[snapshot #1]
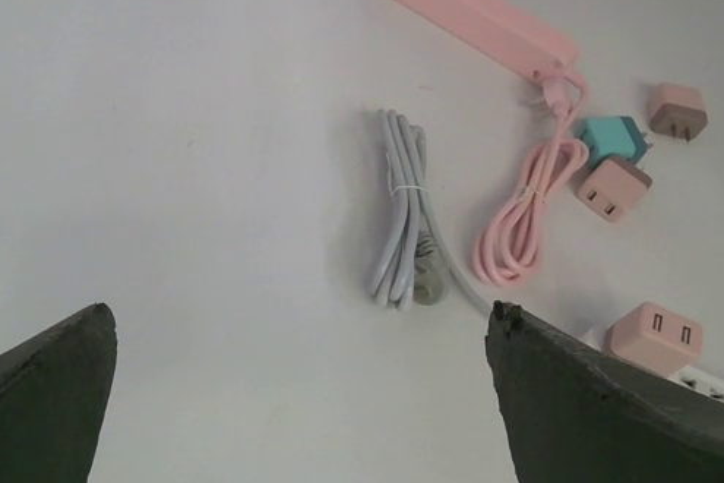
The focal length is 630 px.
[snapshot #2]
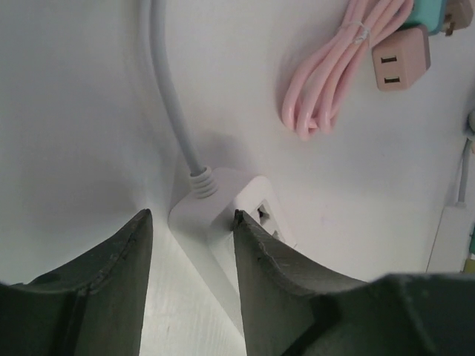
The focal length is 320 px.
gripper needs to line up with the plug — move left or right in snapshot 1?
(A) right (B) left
A
